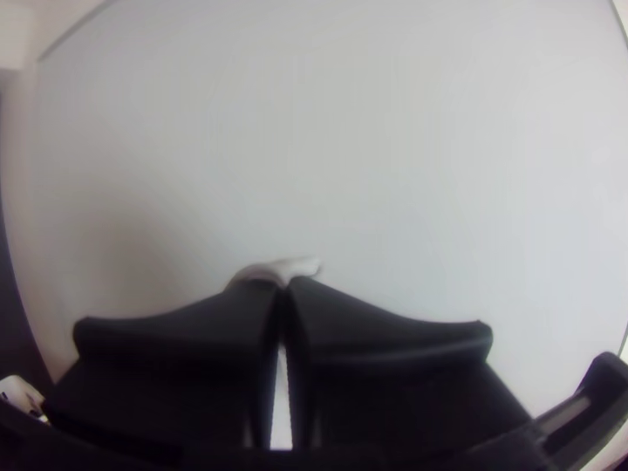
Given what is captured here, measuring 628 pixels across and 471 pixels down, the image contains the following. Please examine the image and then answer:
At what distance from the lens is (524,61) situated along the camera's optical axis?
14.74 inches

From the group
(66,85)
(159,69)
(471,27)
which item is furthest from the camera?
(66,85)

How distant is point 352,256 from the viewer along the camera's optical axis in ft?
1.69

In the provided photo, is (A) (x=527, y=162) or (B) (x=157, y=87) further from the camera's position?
(B) (x=157, y=87)

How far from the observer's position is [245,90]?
50.3cm

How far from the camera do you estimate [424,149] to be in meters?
0.46

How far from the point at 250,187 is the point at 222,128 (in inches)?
5.13

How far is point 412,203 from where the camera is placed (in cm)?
47.7

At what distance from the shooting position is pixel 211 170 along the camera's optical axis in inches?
21.70

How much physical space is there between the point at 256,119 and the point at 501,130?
0.44m

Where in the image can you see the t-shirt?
(276,271)

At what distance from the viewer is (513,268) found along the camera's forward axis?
1.494ft

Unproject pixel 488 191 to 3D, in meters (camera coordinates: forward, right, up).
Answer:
(0.443, 0.299, 0.065)

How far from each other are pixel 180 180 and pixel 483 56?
64.1 centimetres

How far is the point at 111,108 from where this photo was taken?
59.5 cm

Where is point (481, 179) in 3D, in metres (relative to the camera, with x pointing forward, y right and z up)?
(0.443, 0.283, 0.086)

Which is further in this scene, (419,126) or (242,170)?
(242,170)

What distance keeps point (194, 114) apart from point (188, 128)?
32 mm
